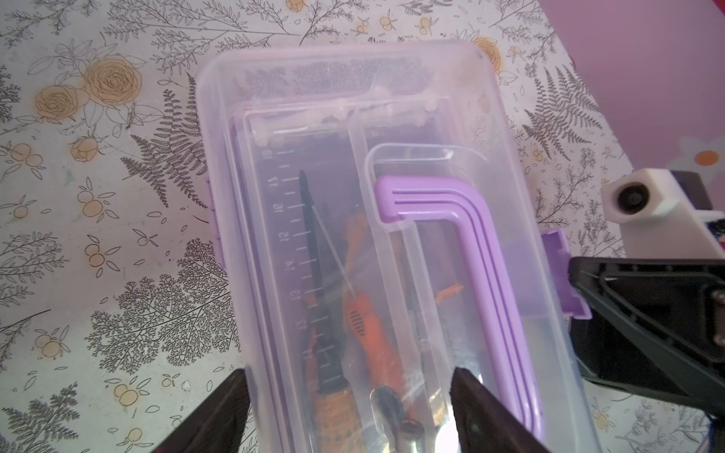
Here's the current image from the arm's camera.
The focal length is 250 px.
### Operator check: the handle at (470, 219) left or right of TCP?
Right, that's it.

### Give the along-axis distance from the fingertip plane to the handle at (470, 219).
Looks like 4.1 centimeters.

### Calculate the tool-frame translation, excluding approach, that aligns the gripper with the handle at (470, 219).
Move 5.4 centimeters to the right and 4.4 centimeters up.

